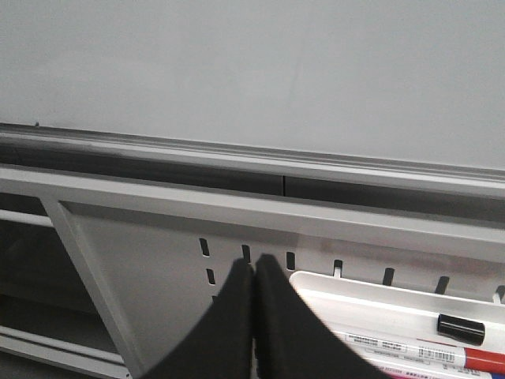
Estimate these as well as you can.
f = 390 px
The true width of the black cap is 1.7 centimeters.
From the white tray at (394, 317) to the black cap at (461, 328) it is 4.9 centimeters.
